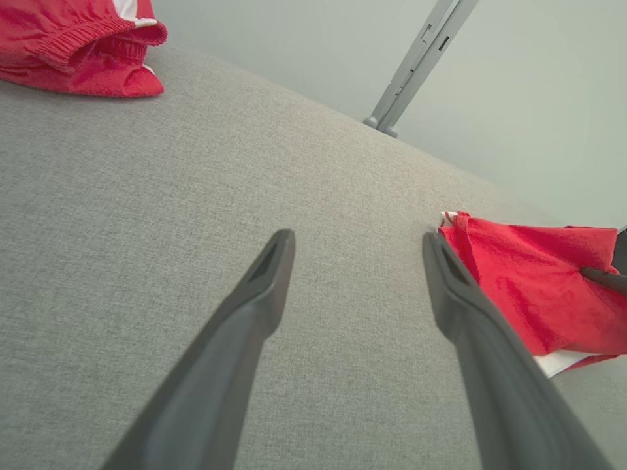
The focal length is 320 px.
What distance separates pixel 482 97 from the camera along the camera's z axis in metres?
0.797

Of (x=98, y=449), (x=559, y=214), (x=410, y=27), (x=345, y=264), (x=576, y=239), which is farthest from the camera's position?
(x=559, y=214)

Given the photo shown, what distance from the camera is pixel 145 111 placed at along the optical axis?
0.304 m

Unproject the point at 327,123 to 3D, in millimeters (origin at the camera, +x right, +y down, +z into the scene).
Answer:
(20, -154, 436)

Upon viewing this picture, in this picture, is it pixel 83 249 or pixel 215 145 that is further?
pixel 215 145

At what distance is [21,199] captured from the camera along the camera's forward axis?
0.704ft

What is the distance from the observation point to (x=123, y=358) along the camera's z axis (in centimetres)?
19.0

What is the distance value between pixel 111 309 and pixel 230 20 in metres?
0.751

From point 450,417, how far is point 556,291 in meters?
0.201

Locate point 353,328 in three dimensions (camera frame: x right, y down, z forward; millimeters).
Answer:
(32, 73, 250)

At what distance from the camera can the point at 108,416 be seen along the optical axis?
6.94 inches

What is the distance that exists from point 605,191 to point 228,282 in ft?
4.147

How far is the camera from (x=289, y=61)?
0.777 meters

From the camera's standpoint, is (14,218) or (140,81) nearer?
(14,218)

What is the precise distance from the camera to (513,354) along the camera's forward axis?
0.209 ft

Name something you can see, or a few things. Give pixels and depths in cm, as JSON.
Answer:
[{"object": "bunched clothing", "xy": [62, 45], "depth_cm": 23.6}, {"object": "garment", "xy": [539, 287], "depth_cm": 32.8}]

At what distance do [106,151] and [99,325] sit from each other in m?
0.140

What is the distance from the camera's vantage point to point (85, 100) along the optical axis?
0.931 feet
